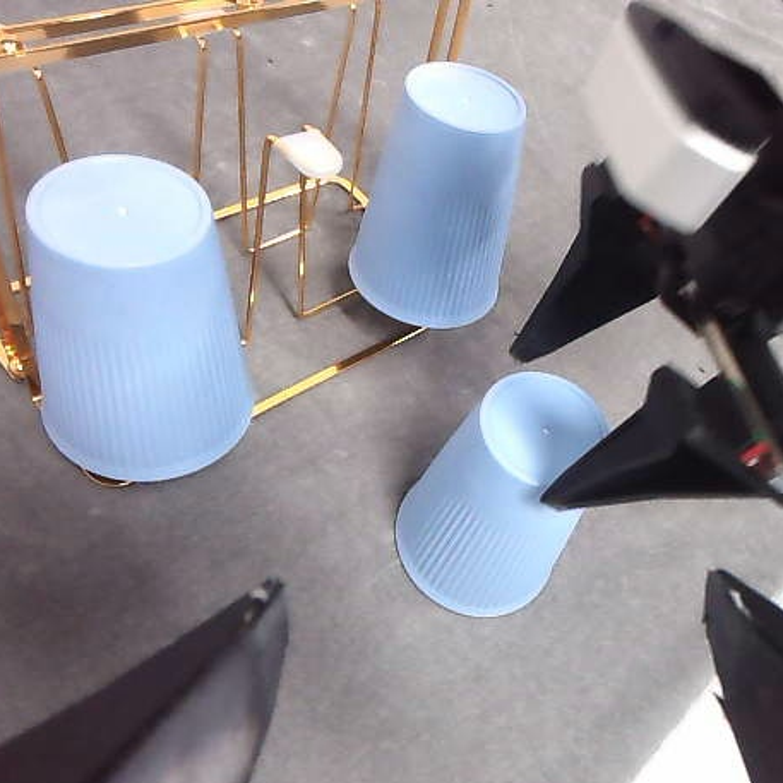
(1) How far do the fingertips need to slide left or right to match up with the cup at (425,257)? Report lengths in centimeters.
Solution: left 3.6
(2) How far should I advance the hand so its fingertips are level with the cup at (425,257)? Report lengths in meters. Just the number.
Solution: 0.273
